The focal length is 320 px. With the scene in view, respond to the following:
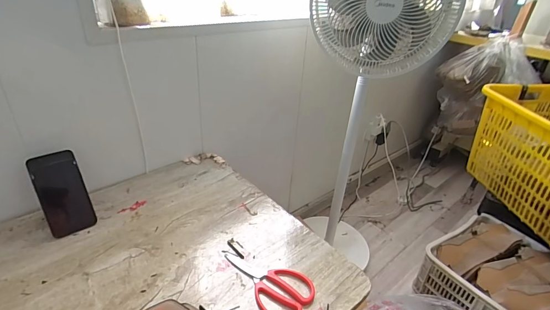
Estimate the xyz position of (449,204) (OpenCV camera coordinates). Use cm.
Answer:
(95.7, 27.1, 173.5)

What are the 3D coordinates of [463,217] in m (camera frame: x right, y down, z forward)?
(1.007, 0.336, 1.692)

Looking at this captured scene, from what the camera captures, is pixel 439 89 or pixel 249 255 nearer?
pixel 249 255

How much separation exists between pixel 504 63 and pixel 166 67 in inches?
65.96

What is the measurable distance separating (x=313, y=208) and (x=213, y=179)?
0.792 meters

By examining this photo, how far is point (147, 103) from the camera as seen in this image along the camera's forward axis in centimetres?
79.7

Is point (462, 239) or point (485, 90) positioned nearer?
point (462, 239)

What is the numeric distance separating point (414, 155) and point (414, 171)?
0.325 meters

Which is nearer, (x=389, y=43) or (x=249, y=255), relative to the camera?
(x=249, y=255)

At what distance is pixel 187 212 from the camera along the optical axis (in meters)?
0.742

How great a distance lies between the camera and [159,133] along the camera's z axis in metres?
0.853

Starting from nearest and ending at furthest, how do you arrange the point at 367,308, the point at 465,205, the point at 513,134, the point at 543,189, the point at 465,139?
the point at 367,308, the point at 543,189, the point at 513,134, the point at 465,205, the point at 465,139

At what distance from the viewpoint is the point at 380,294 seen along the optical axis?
4.034 feet

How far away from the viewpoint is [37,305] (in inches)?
20.54

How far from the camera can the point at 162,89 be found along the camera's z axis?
0.815m

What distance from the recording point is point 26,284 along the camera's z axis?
21.78 inches

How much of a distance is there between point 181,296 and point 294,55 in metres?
0.835

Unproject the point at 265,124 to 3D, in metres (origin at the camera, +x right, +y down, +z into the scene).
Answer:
(-0.037, -0.116, 1.221)

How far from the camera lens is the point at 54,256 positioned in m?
0.612

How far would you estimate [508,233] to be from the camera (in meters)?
1.257

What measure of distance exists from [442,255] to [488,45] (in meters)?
1.185

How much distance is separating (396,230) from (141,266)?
128.6cm

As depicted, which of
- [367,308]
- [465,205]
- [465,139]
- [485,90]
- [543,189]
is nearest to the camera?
[367,308]
